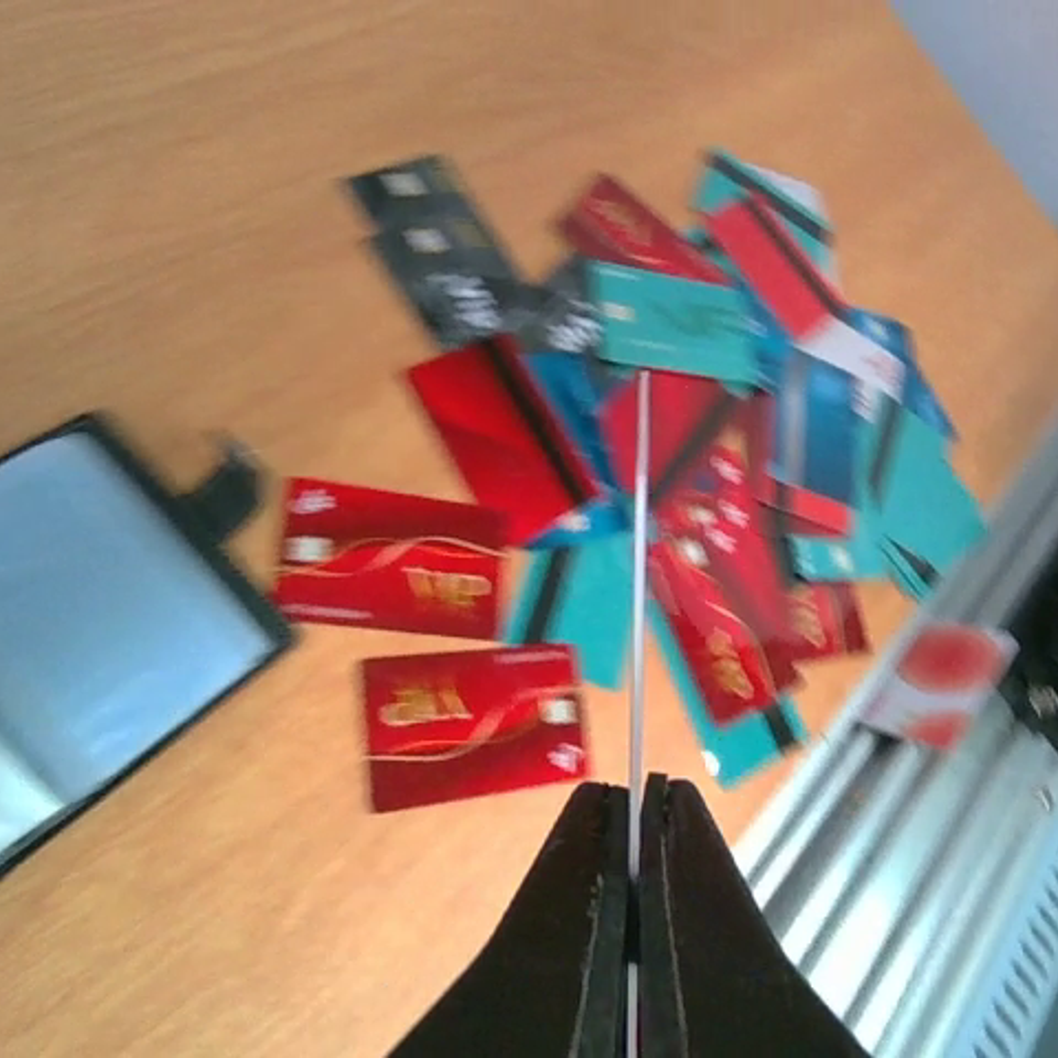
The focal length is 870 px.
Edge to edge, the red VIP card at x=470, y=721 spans fifty-three millimetres.
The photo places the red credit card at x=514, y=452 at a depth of three hundred sixty-one millimetres.
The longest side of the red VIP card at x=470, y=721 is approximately eighty-three millimetres.
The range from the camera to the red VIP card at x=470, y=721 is three hundred eighteen millimetres.
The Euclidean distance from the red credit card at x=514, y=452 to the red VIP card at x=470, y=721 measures one hundred twelve millimetres.
